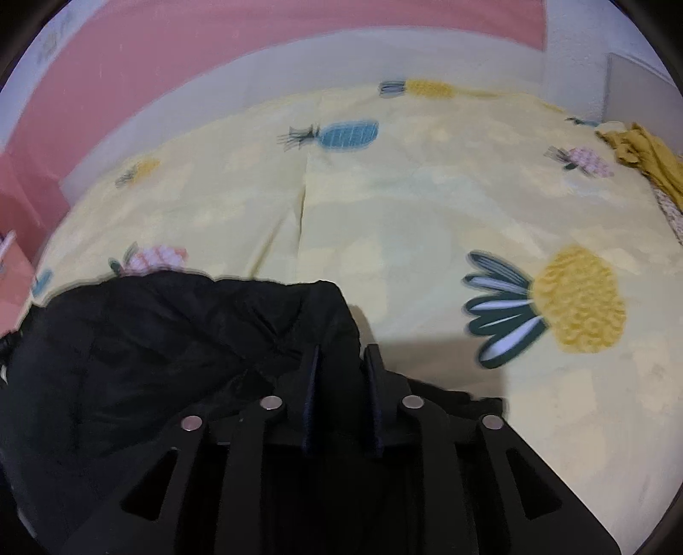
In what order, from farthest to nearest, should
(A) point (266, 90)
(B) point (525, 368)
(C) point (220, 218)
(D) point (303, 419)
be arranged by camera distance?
(A) point (266, 90) > (C) point (220, 218) > (B) point (525, 368) > (D) point (303, 419)

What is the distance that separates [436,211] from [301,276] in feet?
0.473

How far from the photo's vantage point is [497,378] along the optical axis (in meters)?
0.136

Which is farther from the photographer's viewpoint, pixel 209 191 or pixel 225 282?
pixel 209 191

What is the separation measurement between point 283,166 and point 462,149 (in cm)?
26.1

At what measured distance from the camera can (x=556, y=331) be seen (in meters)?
0.142

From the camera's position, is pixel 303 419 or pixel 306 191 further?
pixel 306 191

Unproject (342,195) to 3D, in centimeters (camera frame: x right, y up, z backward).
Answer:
(0.4, 10.0, -27.7)

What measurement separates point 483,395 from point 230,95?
2.390 ft

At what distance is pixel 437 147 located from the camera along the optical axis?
0.321m

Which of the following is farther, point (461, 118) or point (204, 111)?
point (204, 111)

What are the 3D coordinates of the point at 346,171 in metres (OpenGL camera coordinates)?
(0.009, 0.144, -0.308)

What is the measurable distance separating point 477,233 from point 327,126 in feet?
1.097

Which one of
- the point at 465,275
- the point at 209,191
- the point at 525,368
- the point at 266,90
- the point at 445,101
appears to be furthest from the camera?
the point at 266,90

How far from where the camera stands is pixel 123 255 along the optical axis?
29.8cm

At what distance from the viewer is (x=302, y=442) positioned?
0.064 meters

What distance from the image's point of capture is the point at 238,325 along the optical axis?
163 millimetres

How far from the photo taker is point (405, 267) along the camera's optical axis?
0.205 metres

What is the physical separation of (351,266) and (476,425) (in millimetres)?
164

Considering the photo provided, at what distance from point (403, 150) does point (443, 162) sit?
0.203 ft

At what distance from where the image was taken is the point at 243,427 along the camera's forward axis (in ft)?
0.211

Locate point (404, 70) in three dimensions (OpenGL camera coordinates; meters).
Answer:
(0.152, 0.509, -0.449)

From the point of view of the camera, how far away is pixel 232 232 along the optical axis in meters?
0.271
